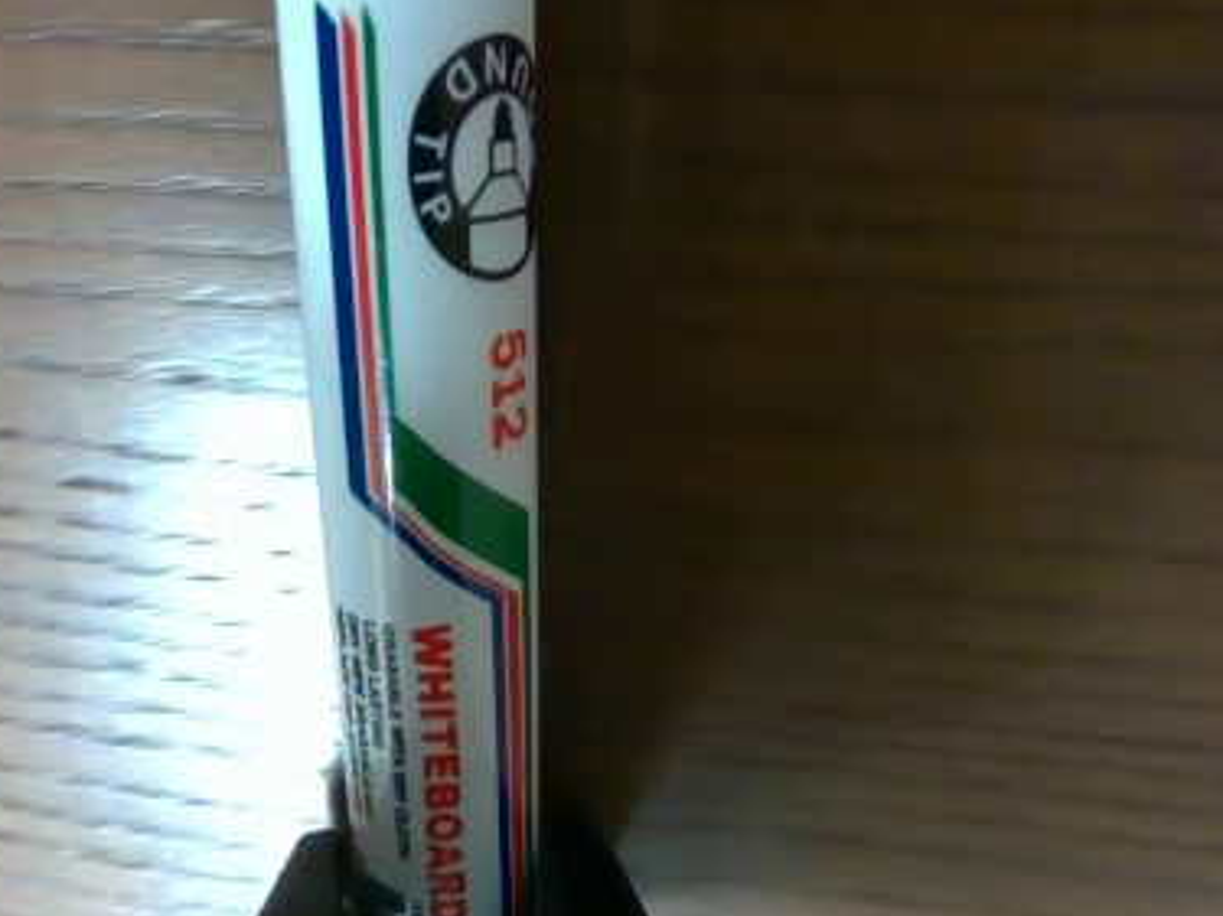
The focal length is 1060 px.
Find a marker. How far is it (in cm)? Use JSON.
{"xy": [402, 8], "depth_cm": 5.3}
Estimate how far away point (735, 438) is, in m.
0.08
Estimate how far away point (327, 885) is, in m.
0.08
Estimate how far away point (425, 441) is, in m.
0.06
